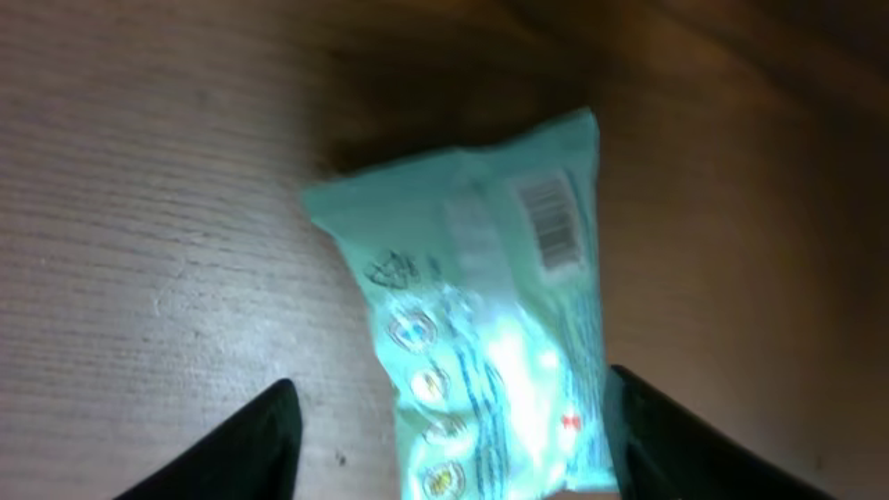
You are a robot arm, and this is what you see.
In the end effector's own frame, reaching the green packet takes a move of 0.5 cm to the right, 3.0 cm up and 3.1 cm forward.
